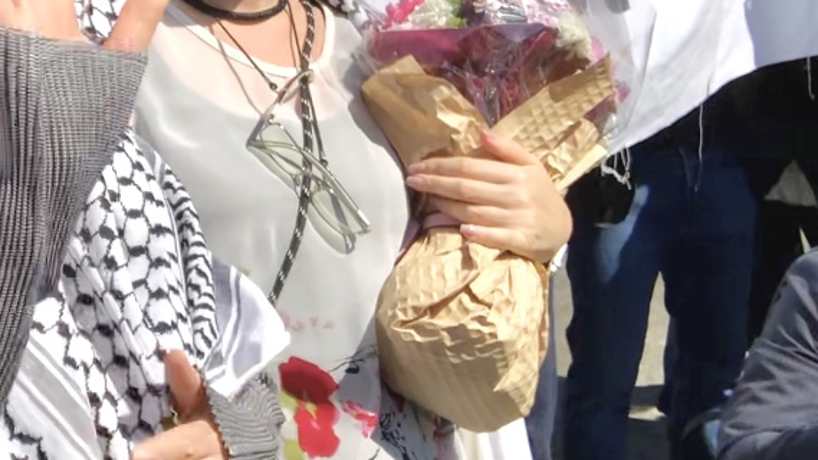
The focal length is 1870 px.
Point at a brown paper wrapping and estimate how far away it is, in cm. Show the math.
Position in the image: (460, 282)
Edge pixels: (455, 423), (483, 118)
Span in the image = sqrt((483 - 455)**2 + (423 - 118)**2) = 306 px
Physical span ~ 26.2 cm
Depth = focal length * physical span / span in the image = 1870 * 26.2 / 306 = 160.1 cm
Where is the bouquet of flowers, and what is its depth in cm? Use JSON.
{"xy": [460, 89], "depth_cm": 165.6}
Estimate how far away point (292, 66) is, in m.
1.68
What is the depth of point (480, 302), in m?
1.57
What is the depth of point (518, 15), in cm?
165.9
